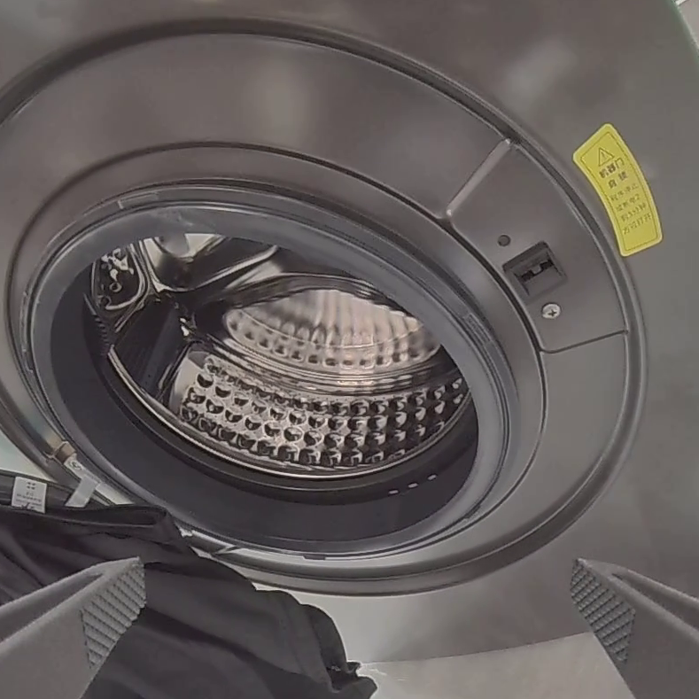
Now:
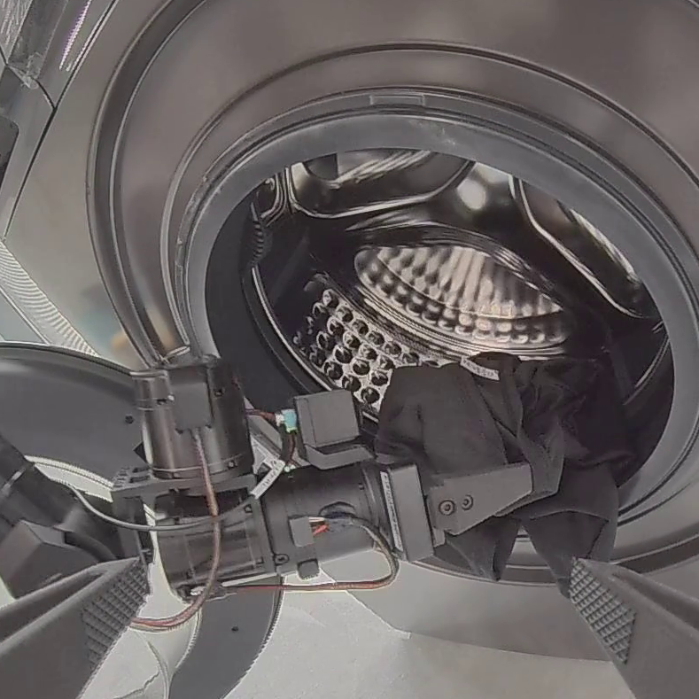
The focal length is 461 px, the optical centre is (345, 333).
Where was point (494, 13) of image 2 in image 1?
[186, 111]
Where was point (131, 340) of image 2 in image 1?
[18, 447]
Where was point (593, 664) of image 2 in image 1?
[549, 644]
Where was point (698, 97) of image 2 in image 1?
[371, 129]
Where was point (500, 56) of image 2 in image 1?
[204, 143]
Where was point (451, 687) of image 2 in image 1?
out of view
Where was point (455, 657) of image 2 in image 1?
[422, 675]
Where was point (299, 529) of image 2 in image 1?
moved
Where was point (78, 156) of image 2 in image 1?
out of view
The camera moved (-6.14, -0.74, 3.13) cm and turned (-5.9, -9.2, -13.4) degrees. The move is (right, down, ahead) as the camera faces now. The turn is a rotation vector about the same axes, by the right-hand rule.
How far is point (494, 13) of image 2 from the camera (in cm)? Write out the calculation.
In image 1: (186, 111)
Lens distortion: too large to triangulate
Depth by eye ≈ 12.9 cm
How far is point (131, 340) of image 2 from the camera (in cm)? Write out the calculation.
In image 1: (18, 447)
Lens distortion: too large to triangulate
Depth by eye ≈ 35.9 cm
